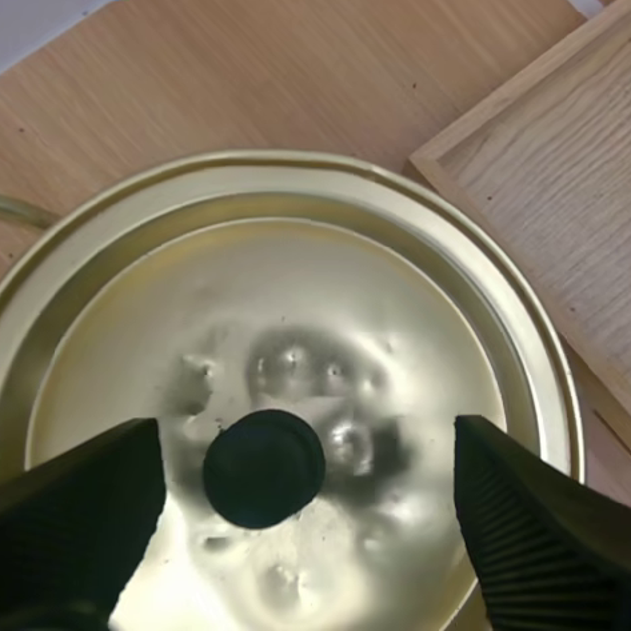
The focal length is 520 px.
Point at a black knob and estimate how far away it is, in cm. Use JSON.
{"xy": [263, 466], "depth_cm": 11.3}
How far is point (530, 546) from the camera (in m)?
0.074
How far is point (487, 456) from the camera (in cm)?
9.4
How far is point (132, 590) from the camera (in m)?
0.133
